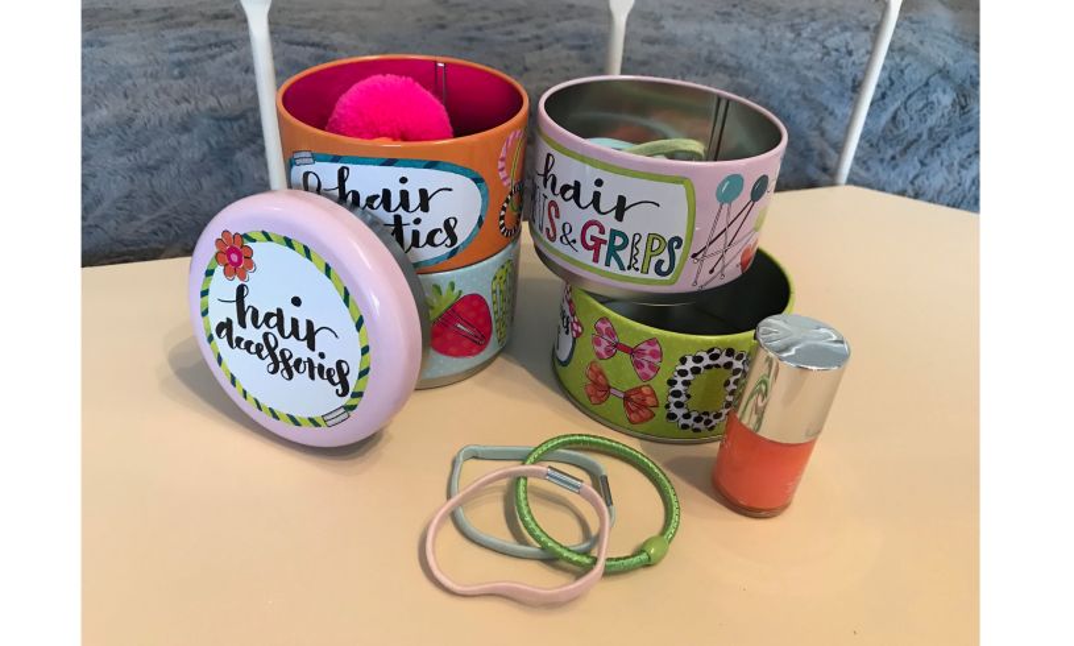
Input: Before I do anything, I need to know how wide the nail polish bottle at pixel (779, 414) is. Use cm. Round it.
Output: My estimate is 3 cm.
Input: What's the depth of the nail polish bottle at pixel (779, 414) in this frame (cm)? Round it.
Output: The depth is 30 cm.
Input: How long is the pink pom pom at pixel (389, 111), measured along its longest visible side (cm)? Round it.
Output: 4 cm, roughly.
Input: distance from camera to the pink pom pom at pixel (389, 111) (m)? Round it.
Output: Its depth is about 0.35 m.
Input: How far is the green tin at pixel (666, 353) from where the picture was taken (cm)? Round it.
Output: It's roughly 34 cm from the lens.
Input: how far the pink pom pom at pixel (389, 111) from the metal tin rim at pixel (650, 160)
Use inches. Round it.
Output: 4 in
